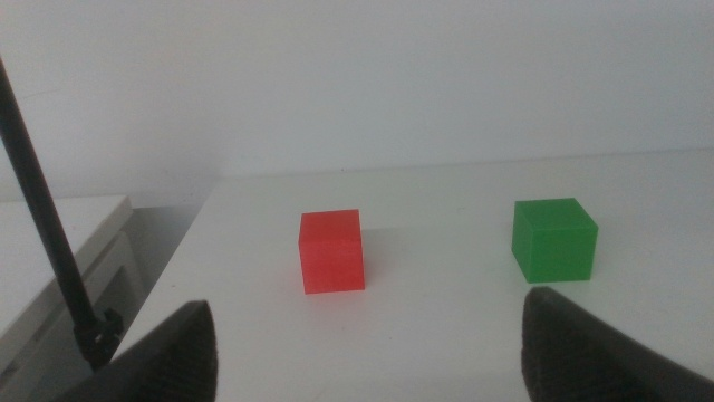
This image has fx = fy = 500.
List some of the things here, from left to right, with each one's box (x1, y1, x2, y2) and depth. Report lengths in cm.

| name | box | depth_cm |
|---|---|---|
| black pole | [0, 58, 122, 370] | 44.9 |
| red cube | [299, 210, 365, 294] | 39.5 |
| green cube | [512, 198, 598, 284] | 38.5 |

